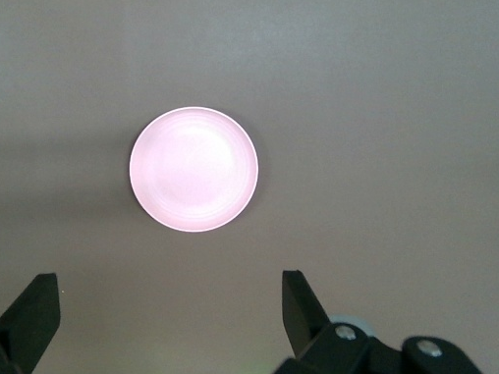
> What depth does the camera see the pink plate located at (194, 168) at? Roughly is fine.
The pink plate located at (194, 168) sits about 60 cm away.
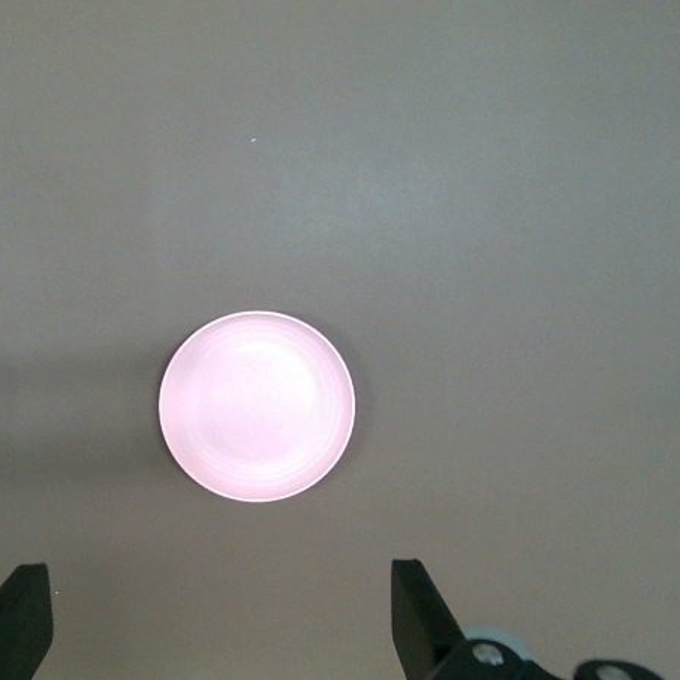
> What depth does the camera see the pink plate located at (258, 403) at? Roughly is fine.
The pink plate located at (258, 403) sits about 60 cm away.
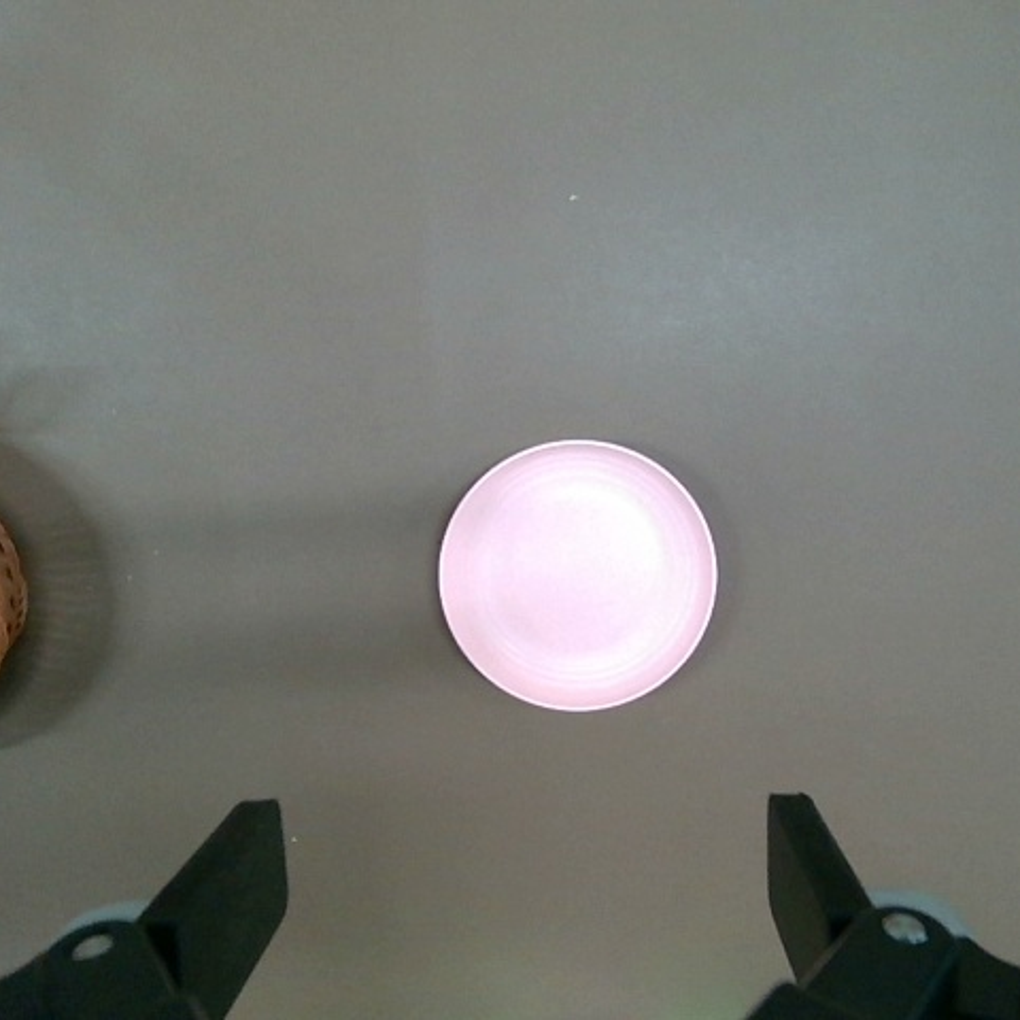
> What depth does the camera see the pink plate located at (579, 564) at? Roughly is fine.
The pink plate located at (579, 564) sits about 60 cm away.
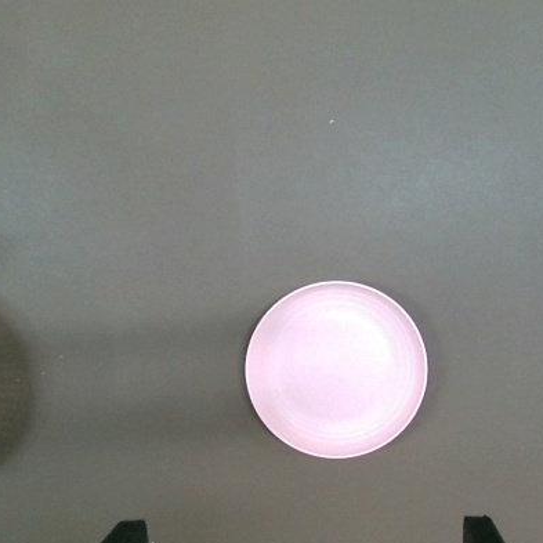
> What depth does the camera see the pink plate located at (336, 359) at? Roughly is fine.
The pink plate located at (336, 359) sits about 59 cm away.
